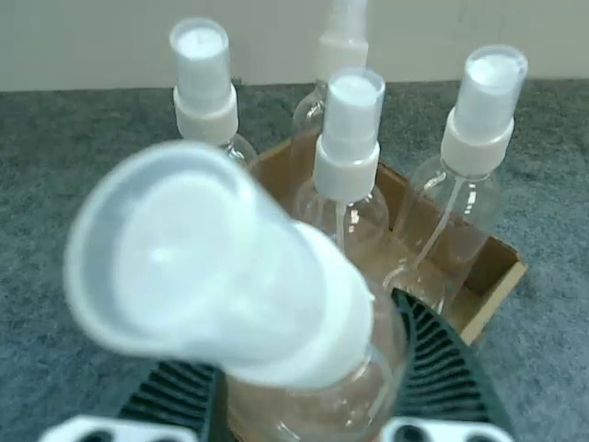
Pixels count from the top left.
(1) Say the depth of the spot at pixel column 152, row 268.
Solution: It's about 65 millimeters away.
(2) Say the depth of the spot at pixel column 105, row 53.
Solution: It's about 344 millimeters away.
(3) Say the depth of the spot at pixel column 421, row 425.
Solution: It's about 76 millimeters away.
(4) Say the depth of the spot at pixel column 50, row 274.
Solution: It's about 247 millimeters away.
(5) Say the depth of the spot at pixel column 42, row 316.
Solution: It's about 230 millimeters away.
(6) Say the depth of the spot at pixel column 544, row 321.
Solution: It's about 230 millimeters away.
